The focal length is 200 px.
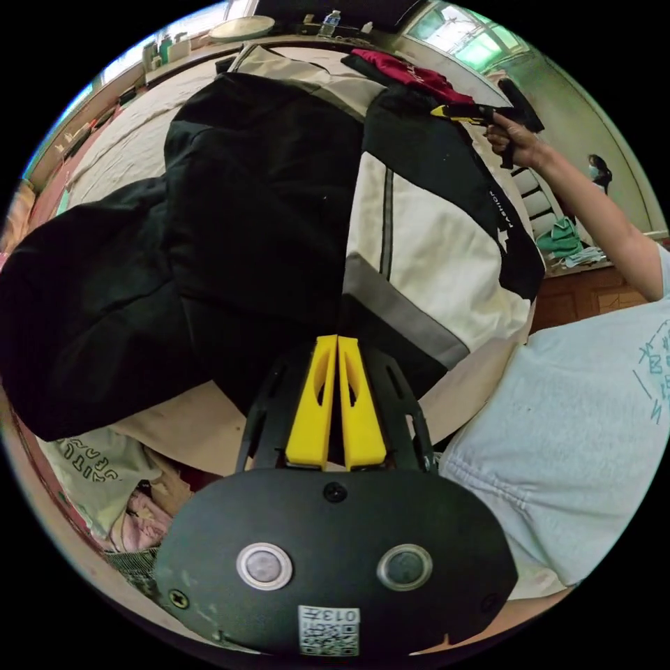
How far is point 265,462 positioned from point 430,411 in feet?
0.831

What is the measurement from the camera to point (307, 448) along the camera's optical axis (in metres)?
0.062

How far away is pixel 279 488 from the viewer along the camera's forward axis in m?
0.045

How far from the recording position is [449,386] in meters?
0.255

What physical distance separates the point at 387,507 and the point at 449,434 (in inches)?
11.95

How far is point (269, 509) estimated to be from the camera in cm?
3.9

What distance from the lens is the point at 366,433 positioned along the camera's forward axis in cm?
6.9

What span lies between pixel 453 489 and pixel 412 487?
0.014 metres

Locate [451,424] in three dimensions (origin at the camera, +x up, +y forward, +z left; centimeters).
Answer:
(-13.5, 26.7, -18.1)

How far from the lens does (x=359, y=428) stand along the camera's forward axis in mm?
70

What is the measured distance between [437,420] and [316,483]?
0.271 metres

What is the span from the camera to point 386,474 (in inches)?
1.95

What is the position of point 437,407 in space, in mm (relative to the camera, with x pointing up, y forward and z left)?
(-96, 252, -142)

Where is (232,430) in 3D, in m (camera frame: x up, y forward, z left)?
(-0.096, 0.178, 0.113)

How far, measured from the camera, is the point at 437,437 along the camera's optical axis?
0.864 ft

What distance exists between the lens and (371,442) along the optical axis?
0.066 metres

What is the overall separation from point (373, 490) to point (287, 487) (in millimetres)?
24
